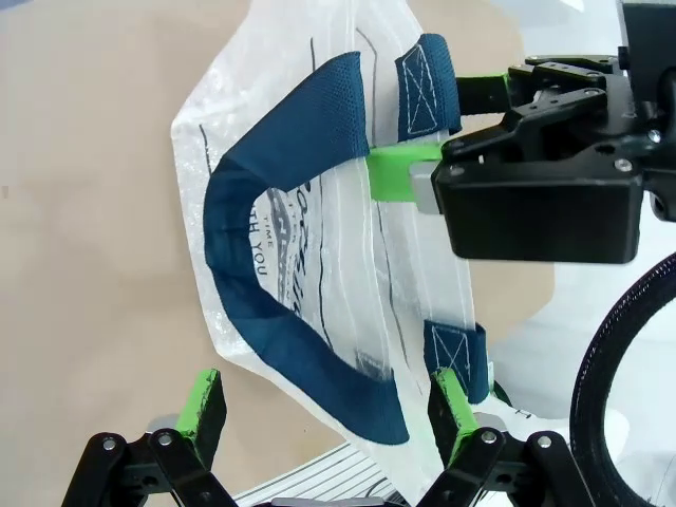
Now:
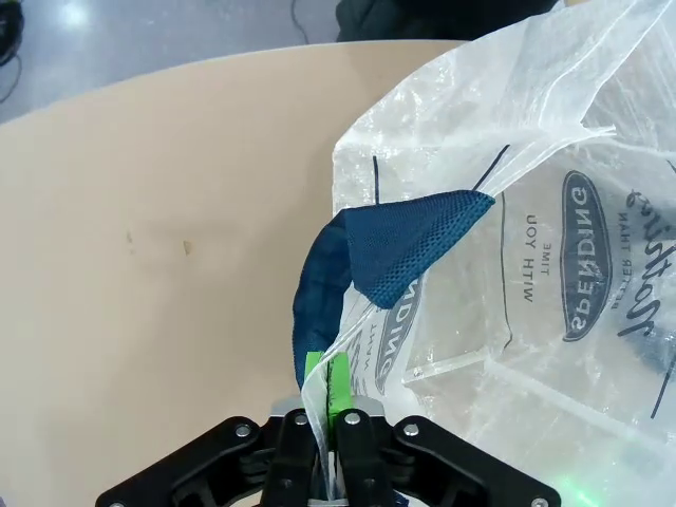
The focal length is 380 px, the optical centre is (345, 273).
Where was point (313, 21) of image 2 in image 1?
out of view
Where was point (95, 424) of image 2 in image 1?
out of view
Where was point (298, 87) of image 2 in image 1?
[108, 30]
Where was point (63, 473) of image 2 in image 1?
out of view
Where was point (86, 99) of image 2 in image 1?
out of view
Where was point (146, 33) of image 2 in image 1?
out of view
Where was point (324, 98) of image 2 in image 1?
[133, 39]
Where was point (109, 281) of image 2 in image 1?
out of view
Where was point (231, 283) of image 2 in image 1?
[42, 238]
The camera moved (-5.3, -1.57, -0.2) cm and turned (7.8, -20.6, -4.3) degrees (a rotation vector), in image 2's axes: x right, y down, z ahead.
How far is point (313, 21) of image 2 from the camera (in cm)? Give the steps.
Match in image 1: out of view, so can't triangulate
Depth ≈ 105.7 cm
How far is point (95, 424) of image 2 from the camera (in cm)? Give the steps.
Match in image 1: out of view, so can't triangulate
Depth ≈ 32.8 cm
